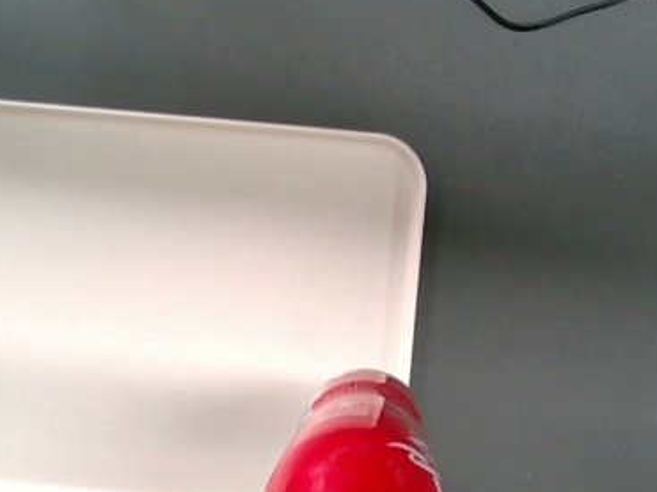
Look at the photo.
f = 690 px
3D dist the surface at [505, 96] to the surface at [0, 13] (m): 0.343
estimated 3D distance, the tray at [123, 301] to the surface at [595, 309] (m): 0.323
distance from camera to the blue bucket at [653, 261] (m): Can't see any blue bucket
